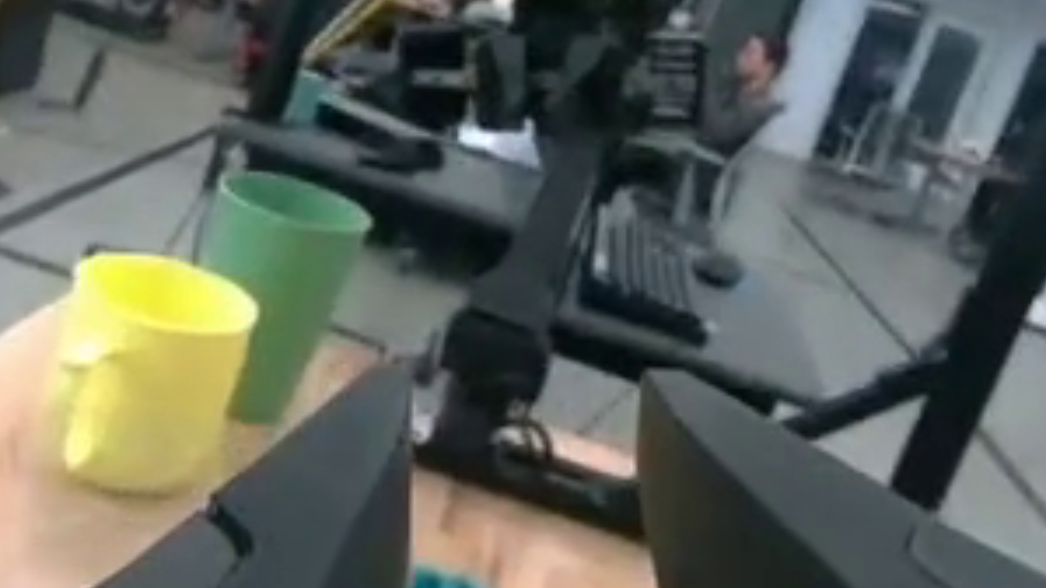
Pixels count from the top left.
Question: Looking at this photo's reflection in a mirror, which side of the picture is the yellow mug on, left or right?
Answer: right

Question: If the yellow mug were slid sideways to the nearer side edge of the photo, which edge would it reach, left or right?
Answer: left

